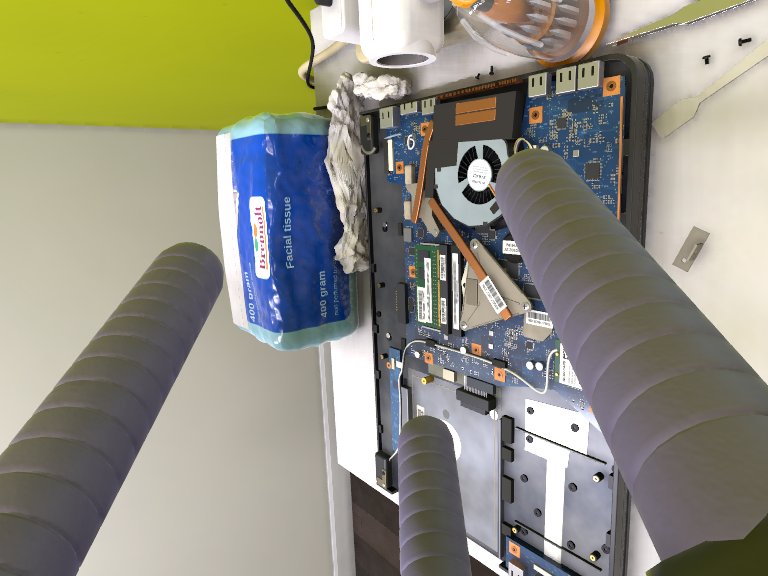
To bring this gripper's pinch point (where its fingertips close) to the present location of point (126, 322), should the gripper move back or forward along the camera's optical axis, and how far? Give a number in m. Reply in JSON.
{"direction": "back", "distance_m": 0.044}

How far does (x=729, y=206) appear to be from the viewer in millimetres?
272

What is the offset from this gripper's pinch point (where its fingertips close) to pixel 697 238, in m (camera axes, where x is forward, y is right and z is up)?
(0.144, 0.172, 0.030)

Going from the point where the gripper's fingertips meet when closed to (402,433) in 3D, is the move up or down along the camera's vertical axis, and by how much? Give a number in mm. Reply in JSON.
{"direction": "down", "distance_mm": 40}

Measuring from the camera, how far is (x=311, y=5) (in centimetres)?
56.3

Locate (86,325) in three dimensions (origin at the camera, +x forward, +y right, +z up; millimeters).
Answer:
(1471, -837, -106)

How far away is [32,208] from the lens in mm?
1359

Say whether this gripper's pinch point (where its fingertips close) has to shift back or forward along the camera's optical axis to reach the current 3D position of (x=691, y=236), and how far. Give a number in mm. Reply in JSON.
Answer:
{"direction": "forward", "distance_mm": 147}

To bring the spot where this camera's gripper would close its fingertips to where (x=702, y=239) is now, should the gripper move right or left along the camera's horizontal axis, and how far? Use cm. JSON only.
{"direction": "right", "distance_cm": 17.3}

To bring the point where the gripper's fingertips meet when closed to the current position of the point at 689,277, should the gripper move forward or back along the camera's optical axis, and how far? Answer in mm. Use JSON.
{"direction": "forward", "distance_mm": 151}

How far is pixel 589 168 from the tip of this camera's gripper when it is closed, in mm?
220

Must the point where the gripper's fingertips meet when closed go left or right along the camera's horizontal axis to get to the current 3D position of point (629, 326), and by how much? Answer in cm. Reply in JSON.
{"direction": "right", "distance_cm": 2.9}

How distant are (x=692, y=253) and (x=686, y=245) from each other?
0.43 inches

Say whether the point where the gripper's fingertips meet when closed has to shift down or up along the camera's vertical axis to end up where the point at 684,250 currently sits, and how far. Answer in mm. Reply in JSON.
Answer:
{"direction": "up", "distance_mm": 24}

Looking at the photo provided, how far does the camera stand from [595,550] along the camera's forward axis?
0.35 meters

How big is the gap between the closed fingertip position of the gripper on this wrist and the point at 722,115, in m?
0.23

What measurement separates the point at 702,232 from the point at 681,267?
0.02m

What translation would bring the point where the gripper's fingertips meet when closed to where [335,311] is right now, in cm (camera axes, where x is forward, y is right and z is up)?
(38.7, -4.8, -2.1)

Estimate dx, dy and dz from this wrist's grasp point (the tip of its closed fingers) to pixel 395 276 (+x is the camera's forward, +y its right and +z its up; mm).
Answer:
(338, 11, 13)

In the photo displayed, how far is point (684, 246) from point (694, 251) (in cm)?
1.1
